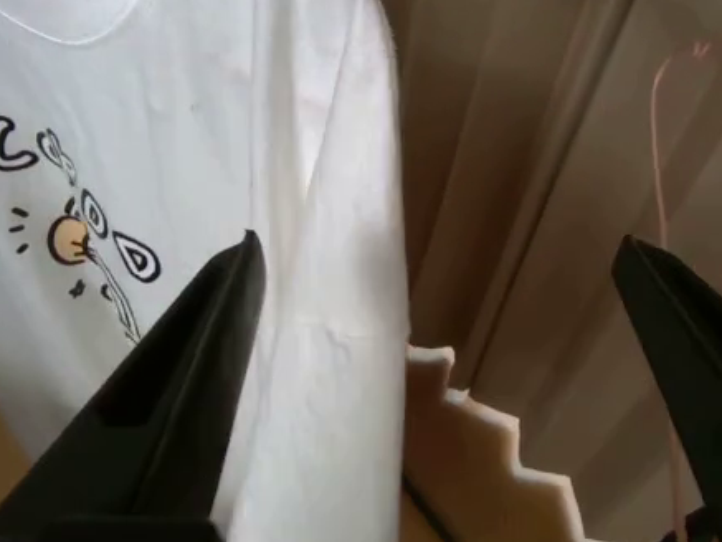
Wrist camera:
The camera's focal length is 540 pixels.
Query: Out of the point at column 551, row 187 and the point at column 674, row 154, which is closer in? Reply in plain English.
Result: The point at column 674, row 154 is nearer.
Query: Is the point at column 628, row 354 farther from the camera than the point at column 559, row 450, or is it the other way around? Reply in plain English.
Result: That would be the point at column 559, row 450.
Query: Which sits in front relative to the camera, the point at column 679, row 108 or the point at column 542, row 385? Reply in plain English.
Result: The point at column 679, row 108 is the nearer one.
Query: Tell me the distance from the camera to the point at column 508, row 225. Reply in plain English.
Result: 103 cm, roughly.
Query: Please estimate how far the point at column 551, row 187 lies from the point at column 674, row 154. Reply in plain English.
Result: Best guess: 19 cm.
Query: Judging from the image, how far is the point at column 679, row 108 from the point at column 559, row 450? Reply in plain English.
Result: I'd say 80 cm.
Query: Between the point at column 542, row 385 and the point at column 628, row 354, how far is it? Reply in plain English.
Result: Approximately 29 cm.
